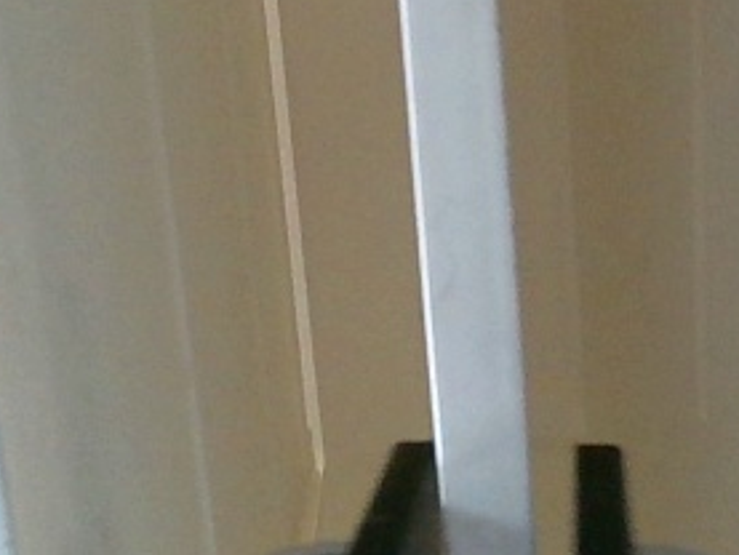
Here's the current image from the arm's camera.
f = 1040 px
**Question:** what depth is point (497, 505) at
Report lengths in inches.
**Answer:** It's roughly 5.6 in from the lens.

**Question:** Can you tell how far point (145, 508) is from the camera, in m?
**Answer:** 0.199 m.

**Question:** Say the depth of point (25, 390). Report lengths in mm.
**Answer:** 149 mm from the camera.

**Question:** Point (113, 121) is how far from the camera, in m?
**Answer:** Maybe 0.195 m.

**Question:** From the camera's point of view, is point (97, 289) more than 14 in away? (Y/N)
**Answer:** N

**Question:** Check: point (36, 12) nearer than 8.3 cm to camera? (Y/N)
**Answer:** N

